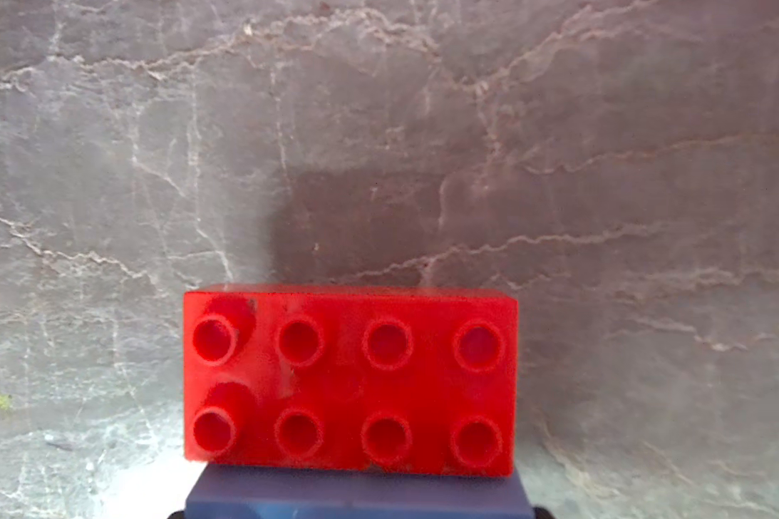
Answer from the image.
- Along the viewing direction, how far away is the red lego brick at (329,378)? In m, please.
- 0.089 metres
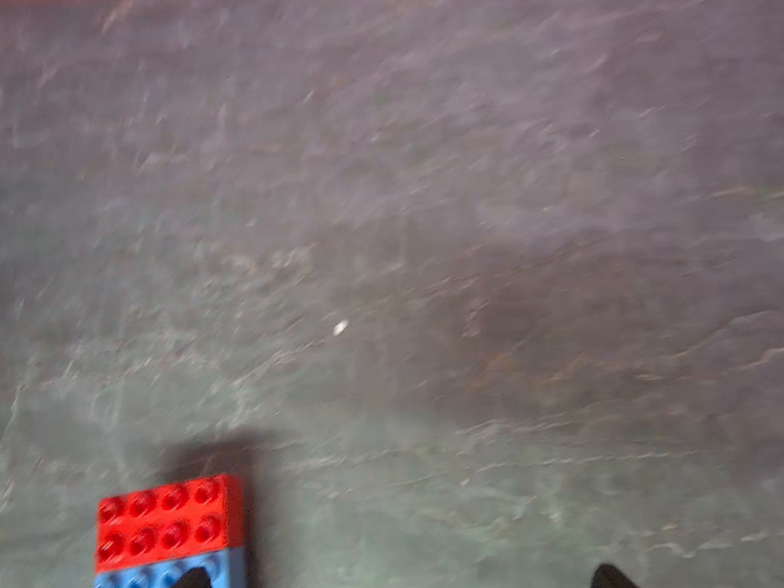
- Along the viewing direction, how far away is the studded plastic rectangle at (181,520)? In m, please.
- 0.207 metres
